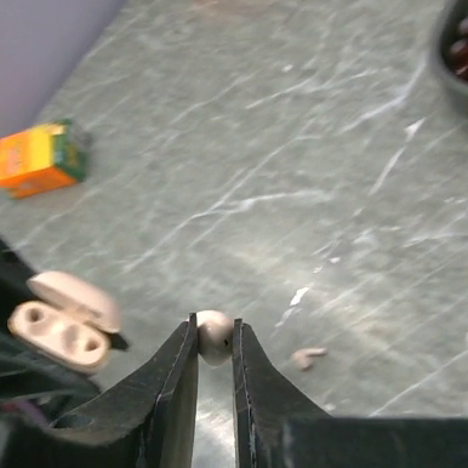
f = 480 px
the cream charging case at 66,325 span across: 0.048 metres.
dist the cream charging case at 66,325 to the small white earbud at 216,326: 0.134 metres.
